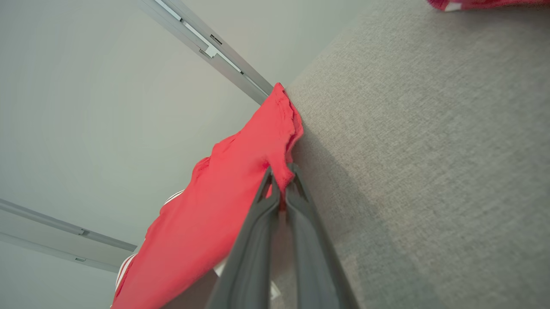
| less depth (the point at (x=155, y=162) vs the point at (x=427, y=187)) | point at (x=427, y=187) |
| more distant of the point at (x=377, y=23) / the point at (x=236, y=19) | point at (x=236, y=19) |
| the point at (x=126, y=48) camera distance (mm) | 564 |
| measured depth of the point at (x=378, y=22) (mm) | 231 |
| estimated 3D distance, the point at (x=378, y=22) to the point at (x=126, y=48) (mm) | 629 |
